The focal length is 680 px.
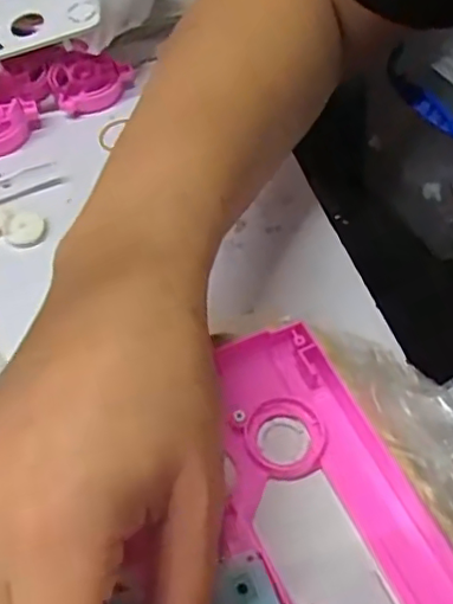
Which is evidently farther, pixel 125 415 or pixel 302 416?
pixel 302 416

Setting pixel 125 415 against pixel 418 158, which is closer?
pixel 125 415

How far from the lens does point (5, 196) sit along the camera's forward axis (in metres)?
0.398

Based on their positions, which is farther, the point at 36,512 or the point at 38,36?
the point at 38,36

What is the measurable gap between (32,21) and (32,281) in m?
0.170

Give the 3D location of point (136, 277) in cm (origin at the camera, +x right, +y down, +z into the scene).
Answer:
(-2.6, -0.7, 19.7)

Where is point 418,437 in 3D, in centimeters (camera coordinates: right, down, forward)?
(7.4, 5.2, 27.1)

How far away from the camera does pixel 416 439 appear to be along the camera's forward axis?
27.0cm

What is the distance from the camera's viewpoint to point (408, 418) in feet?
0.898

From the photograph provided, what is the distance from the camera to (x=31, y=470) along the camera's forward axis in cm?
16.4

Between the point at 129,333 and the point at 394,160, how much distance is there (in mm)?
801

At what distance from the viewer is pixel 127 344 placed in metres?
0.184

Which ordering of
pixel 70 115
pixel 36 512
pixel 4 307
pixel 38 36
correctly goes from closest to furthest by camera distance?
pixel 36 512 → pixel 4 307 → pixel 38 36 → pixel 70 115

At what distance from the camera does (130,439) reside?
171 mm

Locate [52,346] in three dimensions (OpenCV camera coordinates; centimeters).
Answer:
(-5.0, 1.3, 19.5)

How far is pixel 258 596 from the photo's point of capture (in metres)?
0.229

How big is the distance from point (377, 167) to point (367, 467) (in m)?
0.714

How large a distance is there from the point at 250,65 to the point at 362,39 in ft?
0.278

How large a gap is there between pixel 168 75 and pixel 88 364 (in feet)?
0.479

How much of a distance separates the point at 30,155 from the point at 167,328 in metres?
0.270

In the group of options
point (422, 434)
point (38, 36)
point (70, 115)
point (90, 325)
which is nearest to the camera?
point (90, 325)

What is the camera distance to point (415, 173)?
0.827 meters

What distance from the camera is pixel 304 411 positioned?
11.02 inches
